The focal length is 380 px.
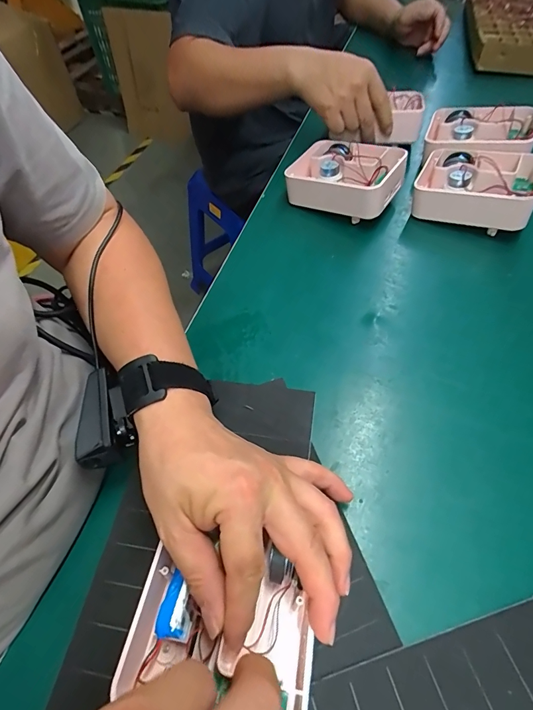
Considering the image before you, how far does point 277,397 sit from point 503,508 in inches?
7.60

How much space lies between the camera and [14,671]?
25.6 cm

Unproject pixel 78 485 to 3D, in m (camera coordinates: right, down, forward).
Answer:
(-0.135, 0.094, 0.274)

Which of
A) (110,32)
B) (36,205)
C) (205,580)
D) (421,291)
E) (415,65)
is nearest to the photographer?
(205,580)

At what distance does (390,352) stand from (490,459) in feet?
0.396

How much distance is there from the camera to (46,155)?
0.264 meters

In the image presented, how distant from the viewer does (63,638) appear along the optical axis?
10.67 inches

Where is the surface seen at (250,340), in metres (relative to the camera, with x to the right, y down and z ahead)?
(-0.016, -0.014, 0.379)

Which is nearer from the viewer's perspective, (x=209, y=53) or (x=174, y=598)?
(x=174, y=598)

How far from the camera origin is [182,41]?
1.881 ft

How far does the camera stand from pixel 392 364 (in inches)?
14.06

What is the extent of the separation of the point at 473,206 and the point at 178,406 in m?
0.388

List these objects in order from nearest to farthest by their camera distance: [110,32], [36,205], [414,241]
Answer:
[36,205] < [414,241] < [110,32]

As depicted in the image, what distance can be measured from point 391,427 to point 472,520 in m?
0.087

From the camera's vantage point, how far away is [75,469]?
0.270m

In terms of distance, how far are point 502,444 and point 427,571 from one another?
0.400 ft

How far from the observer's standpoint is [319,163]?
0.474 meters

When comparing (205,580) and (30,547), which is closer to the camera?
(205,580)

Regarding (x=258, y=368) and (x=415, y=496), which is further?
(x=258, y=368)

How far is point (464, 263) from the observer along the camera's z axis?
17.10 inches

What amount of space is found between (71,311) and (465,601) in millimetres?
397

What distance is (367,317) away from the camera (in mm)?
390

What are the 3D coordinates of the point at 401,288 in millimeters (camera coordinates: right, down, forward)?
(145, -72, 409)
